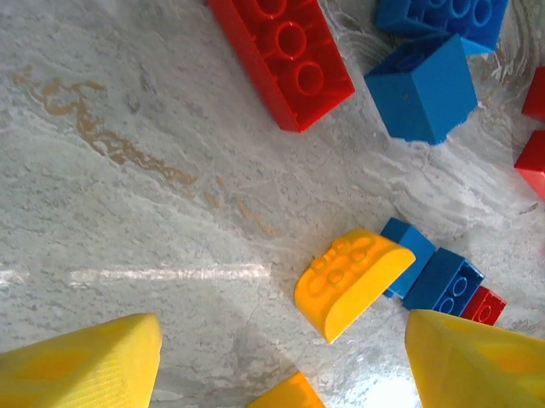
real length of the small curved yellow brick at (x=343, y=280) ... 6 cm.
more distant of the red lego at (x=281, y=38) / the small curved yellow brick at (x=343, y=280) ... The small curved yellow brick.
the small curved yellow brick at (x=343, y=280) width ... 3 cm.
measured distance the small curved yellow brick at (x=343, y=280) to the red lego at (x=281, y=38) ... 11 cm.
